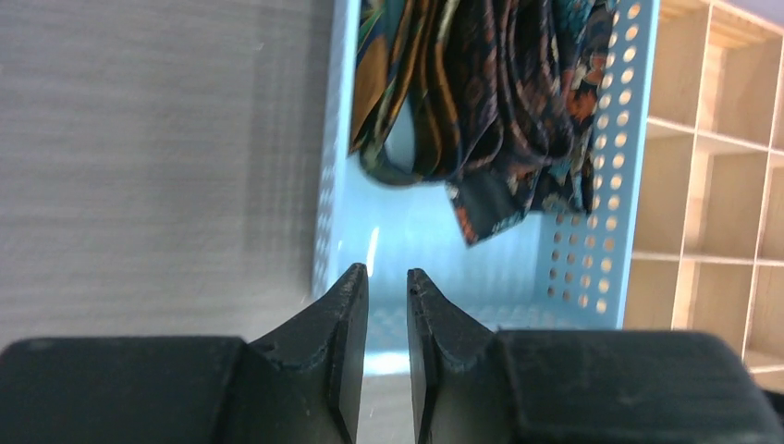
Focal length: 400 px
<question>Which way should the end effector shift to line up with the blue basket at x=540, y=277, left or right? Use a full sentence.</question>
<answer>To bring the tool in line with the blue basket at x=540, y=277, nudge it right.</answer>
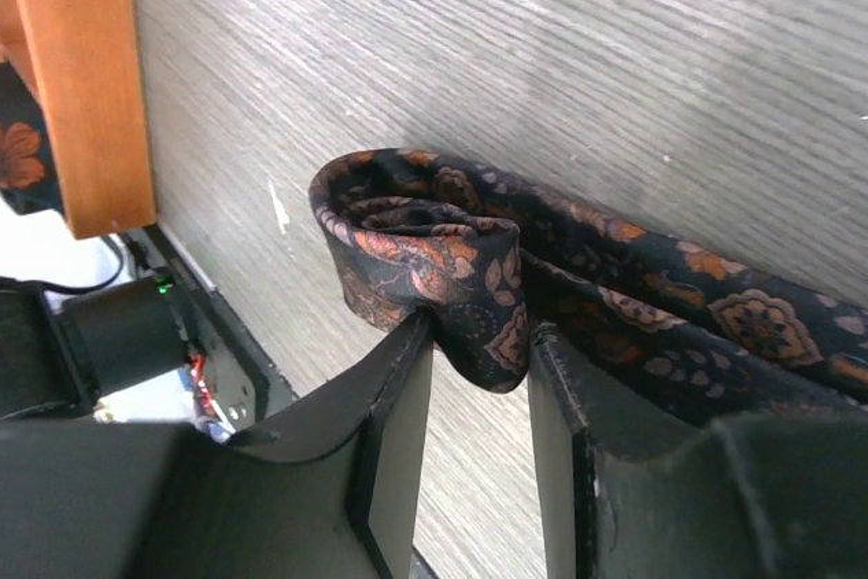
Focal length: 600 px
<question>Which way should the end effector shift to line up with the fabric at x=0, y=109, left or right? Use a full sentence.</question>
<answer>To bring the tool in line with the fabric at x=0, y=109, nudge it left.</answer>
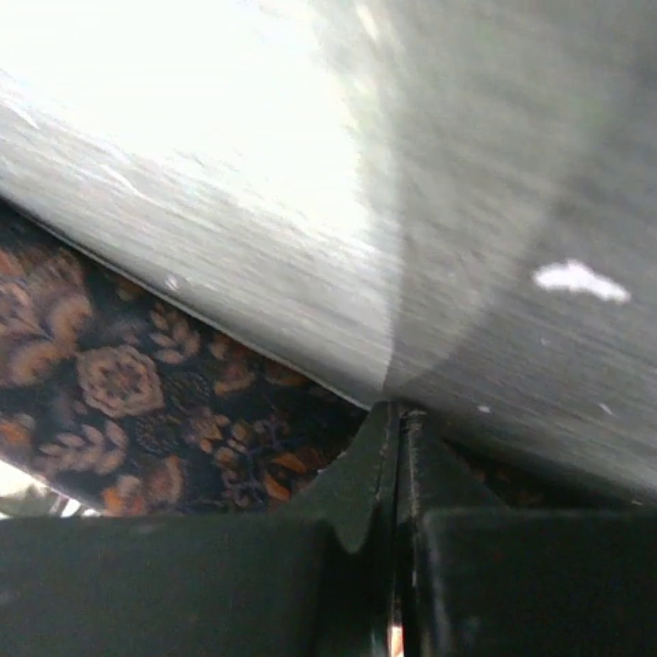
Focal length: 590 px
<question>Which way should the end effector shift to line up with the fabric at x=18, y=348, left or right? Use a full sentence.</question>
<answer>To bring the tool in line with the fabric at x=18, y=348, nudge it left.</answer>
